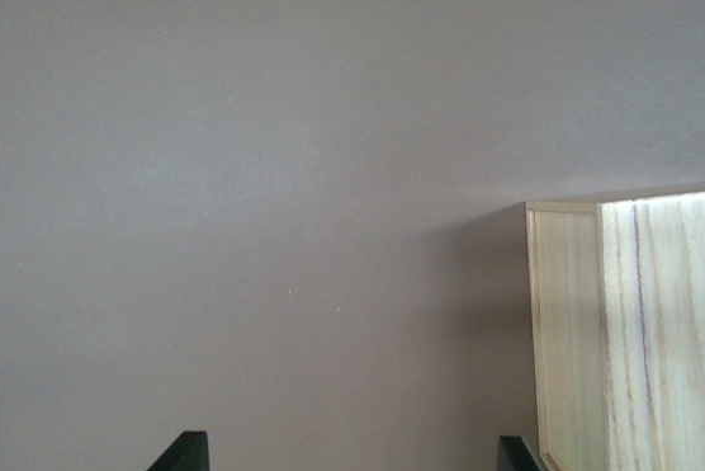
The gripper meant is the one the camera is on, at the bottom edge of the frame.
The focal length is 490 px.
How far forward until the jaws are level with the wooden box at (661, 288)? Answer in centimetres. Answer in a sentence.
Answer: Counting only the direction the gripper points, the wooden box at (661, 288) is ahead of the jaw tips by 25.8 centimetres.
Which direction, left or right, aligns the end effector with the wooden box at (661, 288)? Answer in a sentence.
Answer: In this image, the wooden box at (661, 288) sits on the gripper's right.
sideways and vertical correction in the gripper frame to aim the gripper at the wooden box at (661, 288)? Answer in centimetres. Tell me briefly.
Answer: You'd move 24.7 centimetres right and 3.1 centimetres up.
